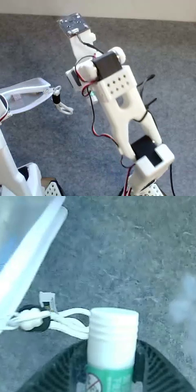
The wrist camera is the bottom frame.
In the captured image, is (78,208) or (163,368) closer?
(163,368)

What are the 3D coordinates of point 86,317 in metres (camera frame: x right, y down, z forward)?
(-0.012, 0.025, 0.288)

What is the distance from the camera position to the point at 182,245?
28.3 centimetres

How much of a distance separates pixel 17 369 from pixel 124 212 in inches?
8.10

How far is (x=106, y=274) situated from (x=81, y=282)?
0.094 feet

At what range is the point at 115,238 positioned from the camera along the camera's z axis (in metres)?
0.29

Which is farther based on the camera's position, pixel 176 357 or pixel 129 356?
pixel 176 357

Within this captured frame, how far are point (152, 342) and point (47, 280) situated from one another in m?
0.13

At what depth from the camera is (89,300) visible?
291 millimetres

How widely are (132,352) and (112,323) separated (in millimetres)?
17

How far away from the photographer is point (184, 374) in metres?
0.27

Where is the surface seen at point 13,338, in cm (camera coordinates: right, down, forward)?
(-9.1, 4.9, 29.9)

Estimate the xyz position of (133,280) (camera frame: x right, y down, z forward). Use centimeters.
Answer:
(3.9, -1.5, 28.7)

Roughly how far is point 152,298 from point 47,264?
12.1cm

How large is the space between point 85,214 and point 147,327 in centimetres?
14.2

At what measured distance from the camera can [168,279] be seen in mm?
282

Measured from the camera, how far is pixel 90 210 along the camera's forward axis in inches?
11.68

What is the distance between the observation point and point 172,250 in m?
0.28

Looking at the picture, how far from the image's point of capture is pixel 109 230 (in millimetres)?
293

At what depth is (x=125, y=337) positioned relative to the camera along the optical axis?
4.45 inches
